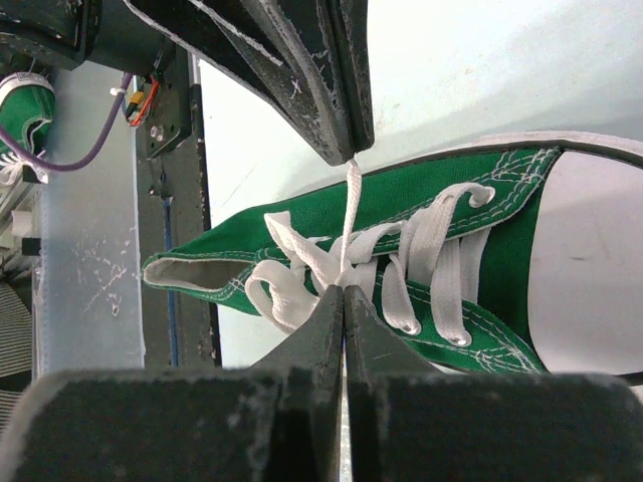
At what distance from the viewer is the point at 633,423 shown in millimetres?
31

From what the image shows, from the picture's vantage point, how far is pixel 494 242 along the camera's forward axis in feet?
0.45

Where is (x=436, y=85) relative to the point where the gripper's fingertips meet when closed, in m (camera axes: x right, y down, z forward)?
(0.048, -0.093, 0.055)

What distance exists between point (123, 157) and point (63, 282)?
9.83 inches

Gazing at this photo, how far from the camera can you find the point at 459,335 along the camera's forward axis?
13.6cm

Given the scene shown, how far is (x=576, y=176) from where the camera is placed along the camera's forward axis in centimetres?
12.6

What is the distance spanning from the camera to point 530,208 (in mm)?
131

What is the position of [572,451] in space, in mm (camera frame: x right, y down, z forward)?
(18, 15, 30)

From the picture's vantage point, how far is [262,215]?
23.7 centimetres

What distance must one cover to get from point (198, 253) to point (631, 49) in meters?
0.21

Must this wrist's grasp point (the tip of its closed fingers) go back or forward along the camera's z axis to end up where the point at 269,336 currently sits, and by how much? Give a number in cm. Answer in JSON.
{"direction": "forward", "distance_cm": 13.8}

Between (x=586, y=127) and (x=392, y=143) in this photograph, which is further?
(x=392, y=143)

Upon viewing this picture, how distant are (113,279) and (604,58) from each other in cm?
47.8

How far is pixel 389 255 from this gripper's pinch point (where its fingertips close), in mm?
22

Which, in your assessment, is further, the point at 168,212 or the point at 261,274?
the point at 168,212

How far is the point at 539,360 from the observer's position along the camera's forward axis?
126 millimetres

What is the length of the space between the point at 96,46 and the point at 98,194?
215 mm

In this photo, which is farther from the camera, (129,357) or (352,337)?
(129,357)

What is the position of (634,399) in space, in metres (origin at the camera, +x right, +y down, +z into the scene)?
(0.025, 0.012, 0.032)

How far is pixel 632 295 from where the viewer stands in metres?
0.11

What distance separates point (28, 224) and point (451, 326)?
850mm

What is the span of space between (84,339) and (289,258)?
472mm

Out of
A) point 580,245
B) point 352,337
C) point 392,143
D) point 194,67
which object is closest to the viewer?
point 352,337

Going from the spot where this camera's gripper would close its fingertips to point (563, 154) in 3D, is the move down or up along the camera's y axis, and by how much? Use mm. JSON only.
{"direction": "up", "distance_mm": 46}

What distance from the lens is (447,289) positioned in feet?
0.45

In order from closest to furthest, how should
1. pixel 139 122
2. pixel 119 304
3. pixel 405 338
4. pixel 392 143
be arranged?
pixel 405 338 → pixel 392 143 → pixel 139 122 → pixel 119 304

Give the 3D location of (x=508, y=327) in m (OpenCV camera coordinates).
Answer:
(0.058, 0.027, 0.130)
